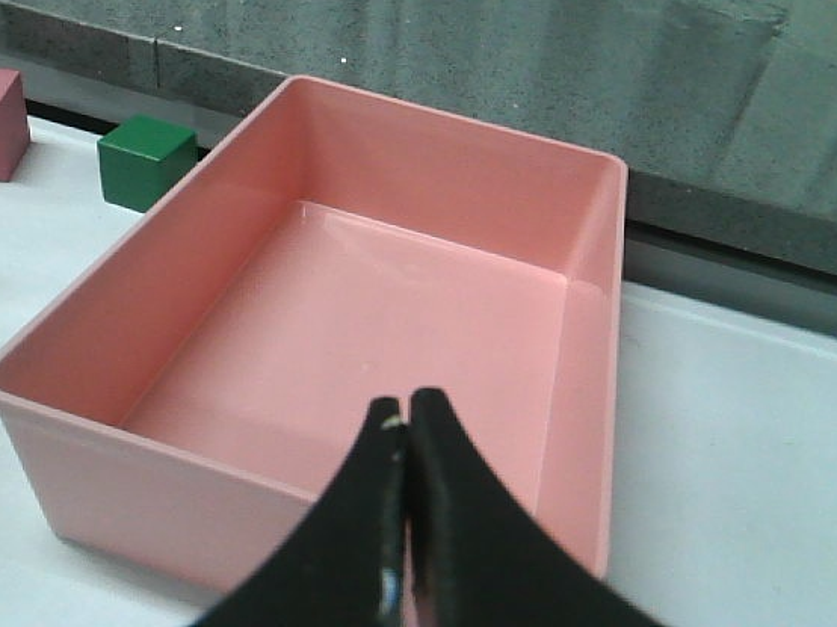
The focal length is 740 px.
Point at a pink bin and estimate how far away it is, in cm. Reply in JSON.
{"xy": [369, 245], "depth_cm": 53.7}
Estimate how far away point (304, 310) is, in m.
0.471
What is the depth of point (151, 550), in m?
0.318
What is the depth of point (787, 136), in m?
0.591
